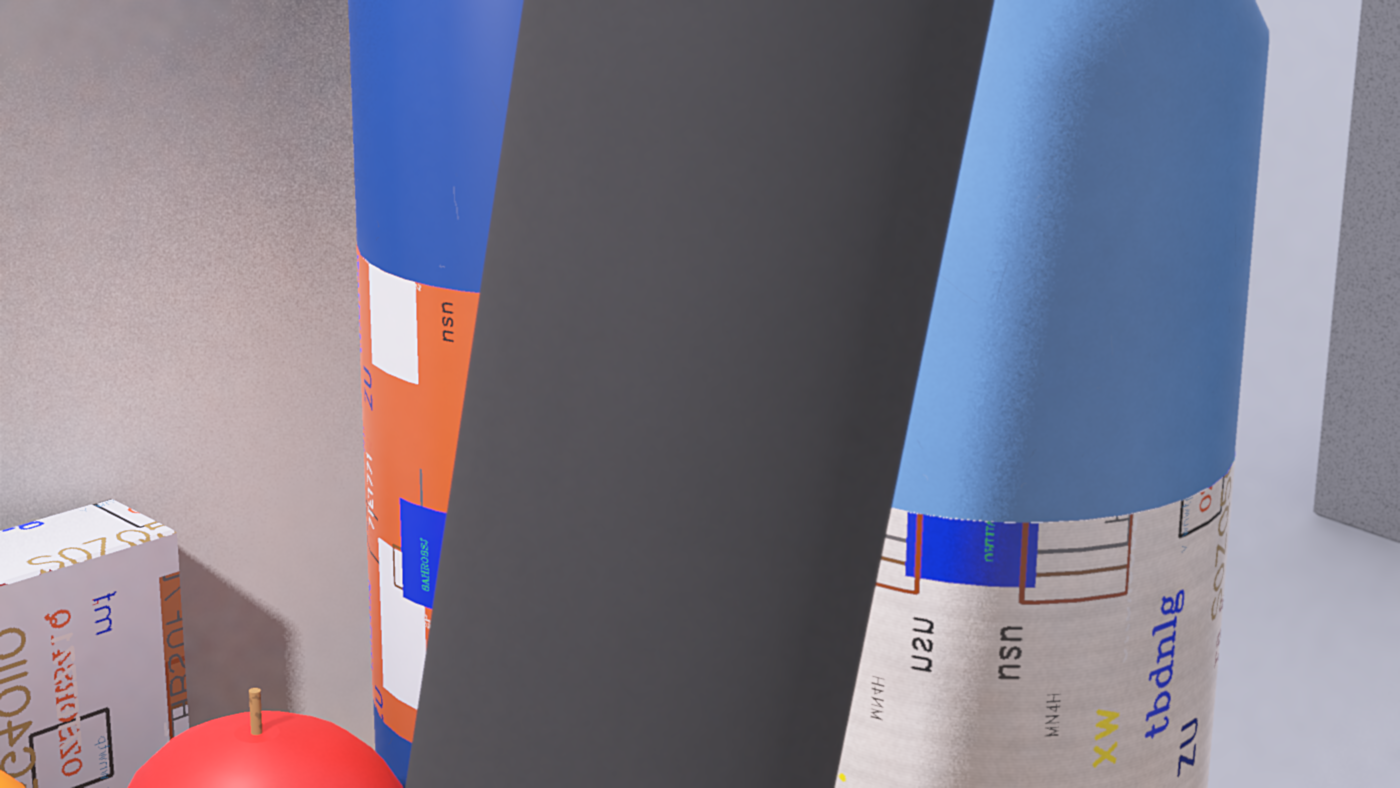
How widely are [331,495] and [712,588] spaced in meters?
0.366

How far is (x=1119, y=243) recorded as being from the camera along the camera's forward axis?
0.431 metres

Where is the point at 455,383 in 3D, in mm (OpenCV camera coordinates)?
(-54, -2, 575)

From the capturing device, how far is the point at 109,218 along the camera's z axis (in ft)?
2.016

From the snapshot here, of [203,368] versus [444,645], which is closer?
[444,645]

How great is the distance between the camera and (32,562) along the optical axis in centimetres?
59.6

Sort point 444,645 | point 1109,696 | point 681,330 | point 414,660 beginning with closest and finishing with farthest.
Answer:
1. point 681,330
2. point 444,645
3. point 1109,696
4. point 414,660

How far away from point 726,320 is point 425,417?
0.949 feet

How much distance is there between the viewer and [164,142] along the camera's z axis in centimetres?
61.5

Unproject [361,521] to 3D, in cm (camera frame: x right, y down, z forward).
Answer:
(-8.7, 3.3, 67.1)

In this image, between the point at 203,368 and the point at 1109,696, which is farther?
the point at 203,368

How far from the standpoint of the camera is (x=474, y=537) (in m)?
0.322

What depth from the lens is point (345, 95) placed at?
634 millimetres

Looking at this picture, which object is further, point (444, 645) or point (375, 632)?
point (375, 632)

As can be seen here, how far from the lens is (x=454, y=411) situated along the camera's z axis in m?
0.578

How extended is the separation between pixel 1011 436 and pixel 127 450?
10.77 inches

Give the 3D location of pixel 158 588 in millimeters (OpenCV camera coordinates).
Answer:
(-128, 46, 615)

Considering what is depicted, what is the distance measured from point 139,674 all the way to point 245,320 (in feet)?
0.295

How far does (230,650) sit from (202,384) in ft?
0.238

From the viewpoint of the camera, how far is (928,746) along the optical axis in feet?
1.515

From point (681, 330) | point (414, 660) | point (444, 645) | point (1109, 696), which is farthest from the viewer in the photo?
point (414, 660)

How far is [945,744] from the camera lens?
46.1 centimetres

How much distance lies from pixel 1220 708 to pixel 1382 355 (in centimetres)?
47.4
